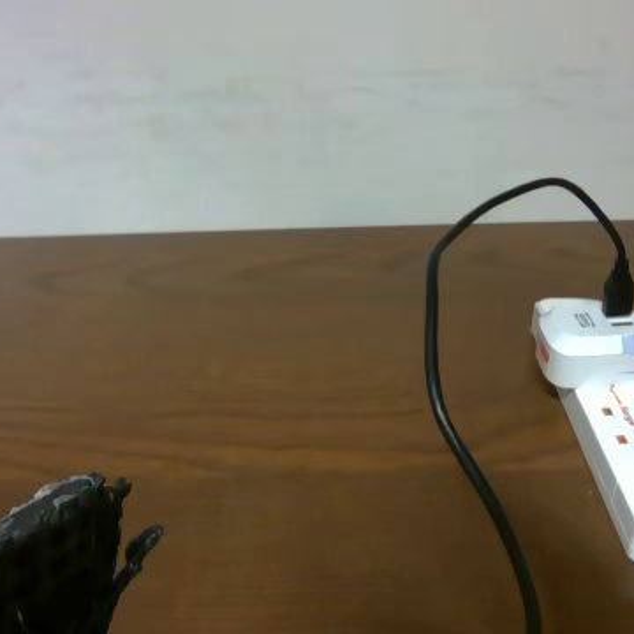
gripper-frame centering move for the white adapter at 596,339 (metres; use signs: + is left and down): [-0.121, 0.083]
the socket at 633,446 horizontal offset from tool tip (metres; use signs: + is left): -0.131
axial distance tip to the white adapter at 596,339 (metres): 0.231
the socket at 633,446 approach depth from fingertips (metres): 0.180
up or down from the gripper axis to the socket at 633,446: down
